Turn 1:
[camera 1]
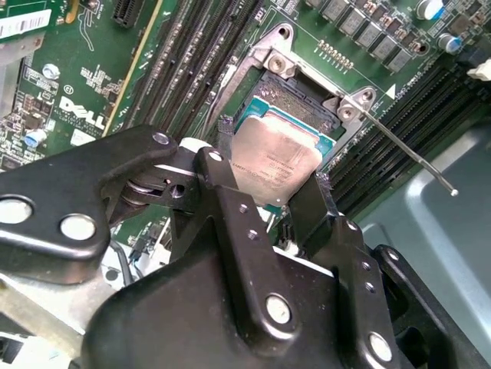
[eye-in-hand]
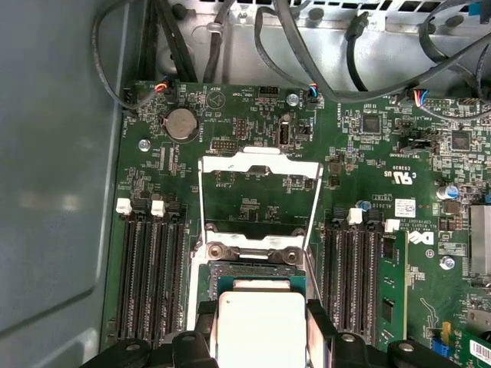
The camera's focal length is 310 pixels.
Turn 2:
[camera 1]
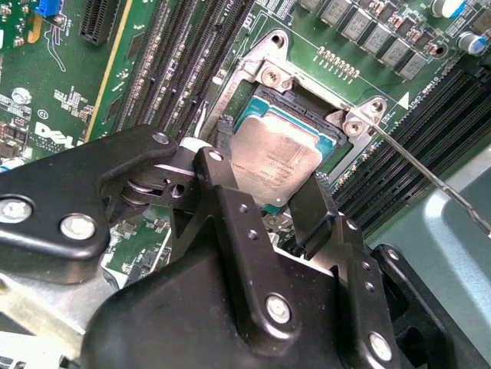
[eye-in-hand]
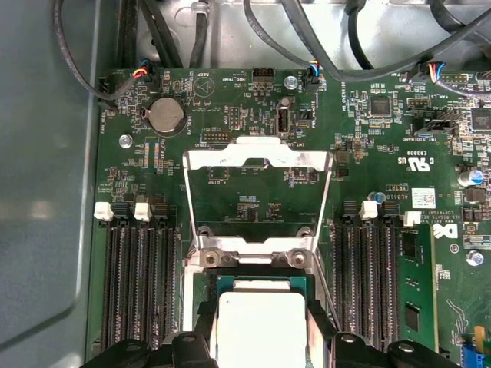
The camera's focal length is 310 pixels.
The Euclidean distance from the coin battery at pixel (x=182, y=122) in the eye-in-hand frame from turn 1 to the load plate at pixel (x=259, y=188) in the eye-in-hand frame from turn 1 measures 6.4 centimeters.
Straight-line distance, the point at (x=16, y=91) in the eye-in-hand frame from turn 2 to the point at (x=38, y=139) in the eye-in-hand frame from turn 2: 2.1 centimeters.
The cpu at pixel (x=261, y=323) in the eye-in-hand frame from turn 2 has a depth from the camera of 13.9 centimeters.
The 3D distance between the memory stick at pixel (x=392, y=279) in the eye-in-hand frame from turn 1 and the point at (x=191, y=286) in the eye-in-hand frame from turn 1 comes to 11.7 centimeters.
